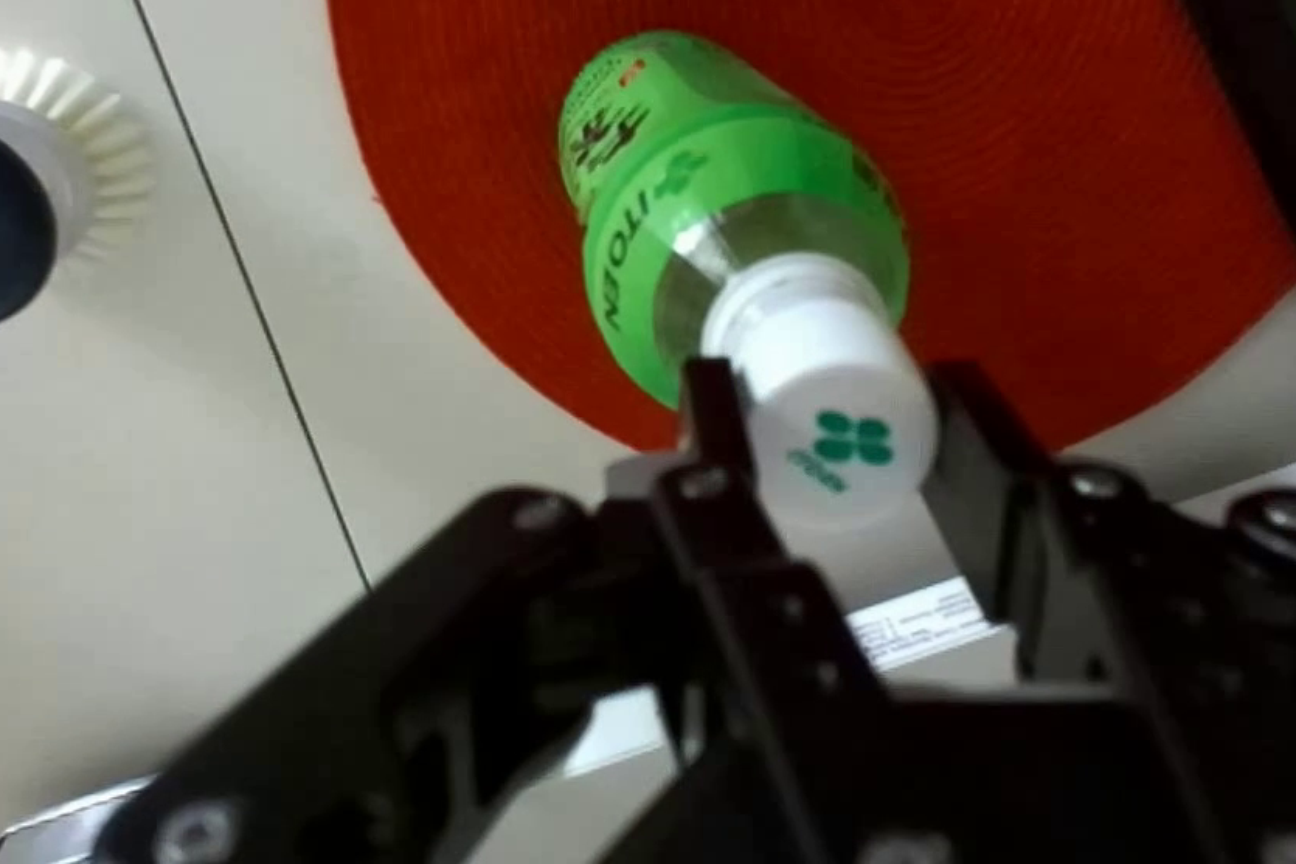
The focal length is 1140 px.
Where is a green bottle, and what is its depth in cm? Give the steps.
Location: (734, 207)
Endpoints: (594, 311), (906, 246)
Size in pixels = √((906 − 594)² + (311 − 246)²) = 319 px
Physical size ≈ 6.2 cm
Depth = focal length × physical size / size in pixels = 1140 × 6.2 / 319 = 22.2 cm
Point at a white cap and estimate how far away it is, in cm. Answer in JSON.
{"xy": [797, 323], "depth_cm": 17.2}
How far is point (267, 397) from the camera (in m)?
0.39
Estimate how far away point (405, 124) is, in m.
0.36
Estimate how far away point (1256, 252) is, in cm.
40.5
